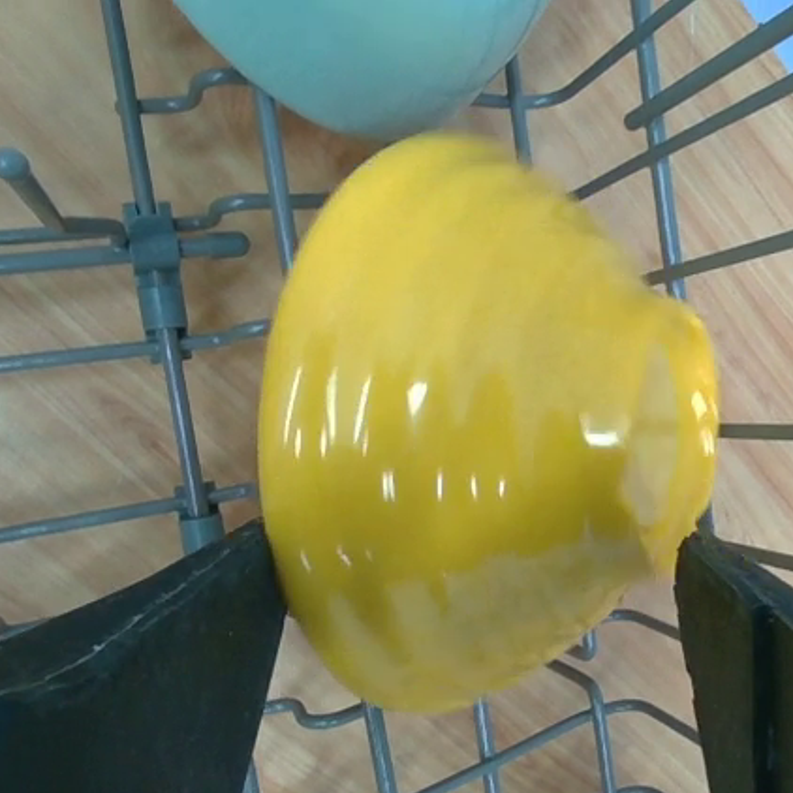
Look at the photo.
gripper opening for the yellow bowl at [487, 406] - 8.7 centimetres
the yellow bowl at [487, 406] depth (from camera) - 13.0 centimetres
